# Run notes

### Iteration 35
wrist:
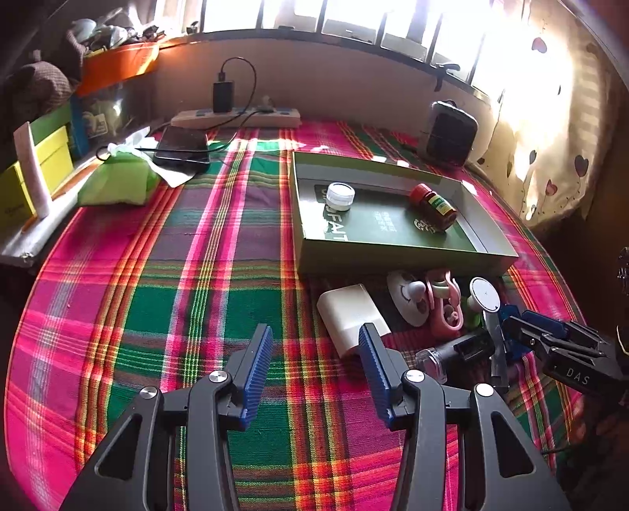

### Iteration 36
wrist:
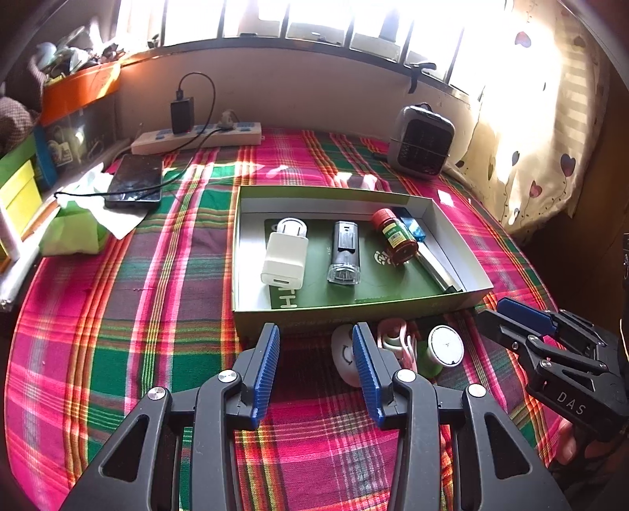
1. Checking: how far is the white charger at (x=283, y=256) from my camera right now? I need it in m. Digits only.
0.190
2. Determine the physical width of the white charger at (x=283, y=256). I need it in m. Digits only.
0.032

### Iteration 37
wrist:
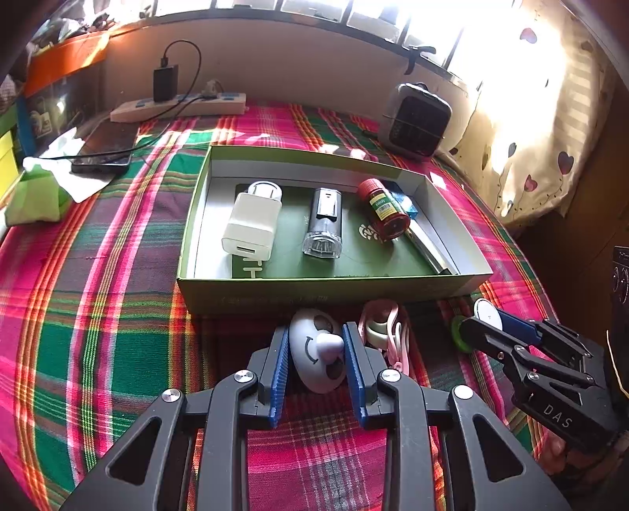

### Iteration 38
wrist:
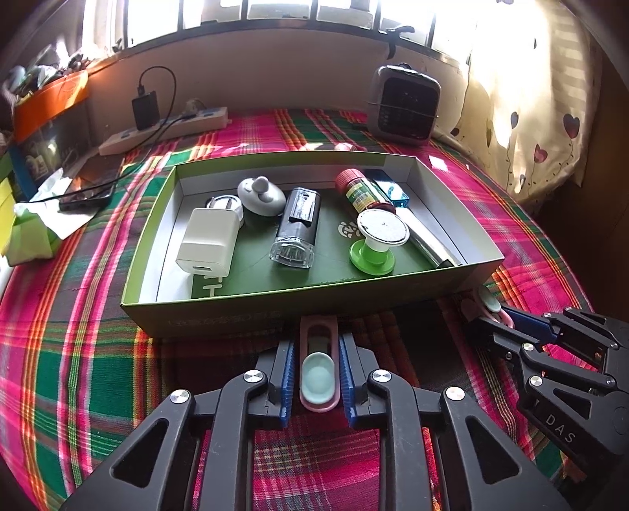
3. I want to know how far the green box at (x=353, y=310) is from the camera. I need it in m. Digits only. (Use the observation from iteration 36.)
0.160
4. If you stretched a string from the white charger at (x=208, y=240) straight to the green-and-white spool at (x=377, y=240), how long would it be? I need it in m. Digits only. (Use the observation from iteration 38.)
0.101
